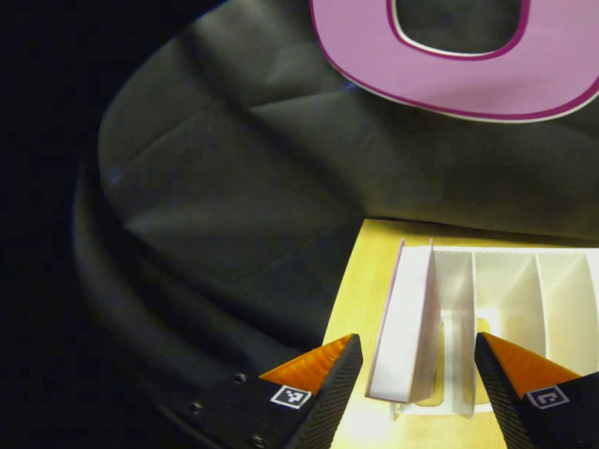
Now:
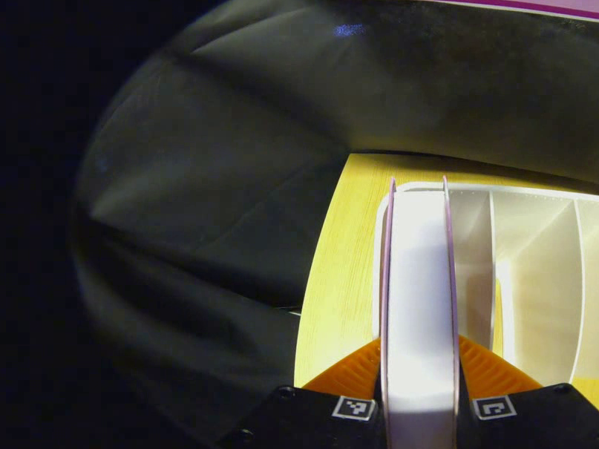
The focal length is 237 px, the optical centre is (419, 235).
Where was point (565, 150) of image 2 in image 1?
[538, 211]
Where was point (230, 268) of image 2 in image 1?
[252, 307]
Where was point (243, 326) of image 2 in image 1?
[256, 361]
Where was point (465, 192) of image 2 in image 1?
[451, 253]
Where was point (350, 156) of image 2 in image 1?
[365, 221]
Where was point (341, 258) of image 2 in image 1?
[360, 304]
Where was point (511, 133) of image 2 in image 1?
[493, 203]
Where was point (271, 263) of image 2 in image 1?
[294, 310]
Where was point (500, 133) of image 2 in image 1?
[485, 204]
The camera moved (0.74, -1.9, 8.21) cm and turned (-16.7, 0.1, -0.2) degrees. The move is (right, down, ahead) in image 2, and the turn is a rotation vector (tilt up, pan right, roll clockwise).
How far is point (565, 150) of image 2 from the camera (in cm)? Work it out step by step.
Match in image 1: (538, 211)
Lens distortion: too large to triangulate
Depth ≈ 25.4 cm
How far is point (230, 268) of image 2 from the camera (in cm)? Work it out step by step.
Match in image 1: (252, 307)
Lens distortion: too large to triangulate
Depth ≈ 35.8 cm
